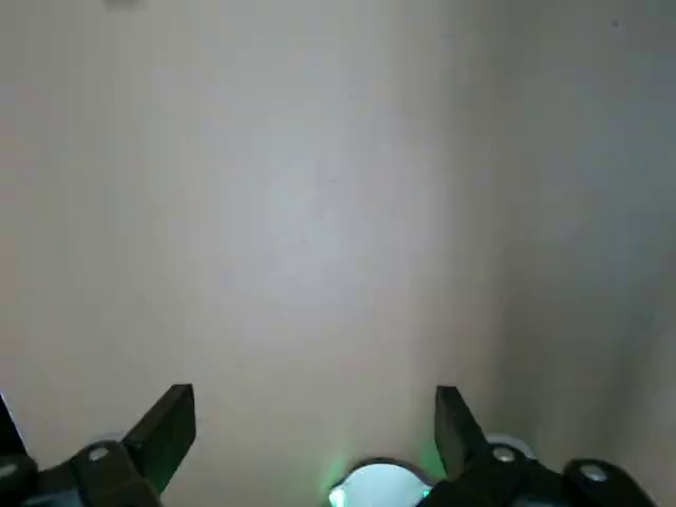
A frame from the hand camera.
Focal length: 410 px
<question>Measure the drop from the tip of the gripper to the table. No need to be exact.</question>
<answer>approx. 41 centimeters</answer>
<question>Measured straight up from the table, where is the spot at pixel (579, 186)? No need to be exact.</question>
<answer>approx. 0 centimeters</answer>
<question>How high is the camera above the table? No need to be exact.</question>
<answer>approx. 54 centimeters</answer>
